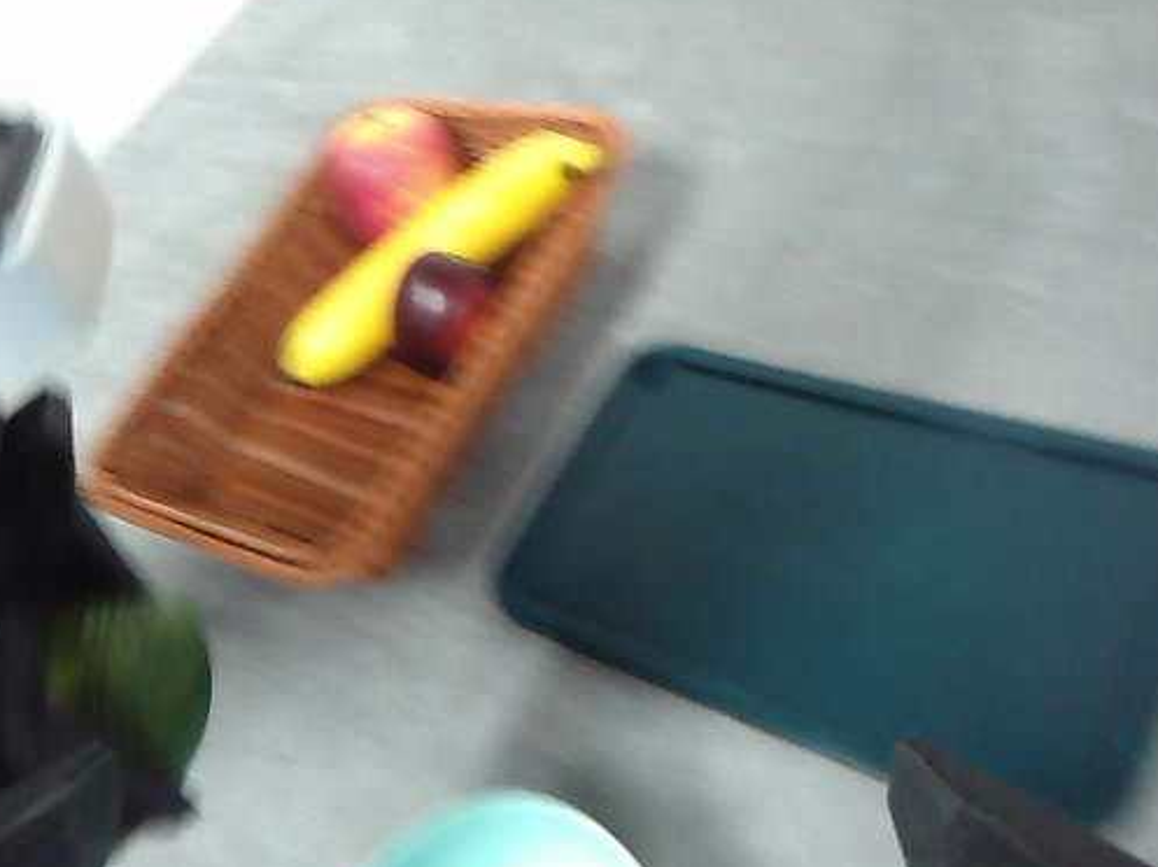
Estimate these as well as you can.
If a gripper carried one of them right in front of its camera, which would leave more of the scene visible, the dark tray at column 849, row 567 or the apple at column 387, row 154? The apple.
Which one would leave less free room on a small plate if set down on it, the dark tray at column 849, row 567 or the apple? The dark tray.
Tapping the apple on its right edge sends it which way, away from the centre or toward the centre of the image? Away from the centre.
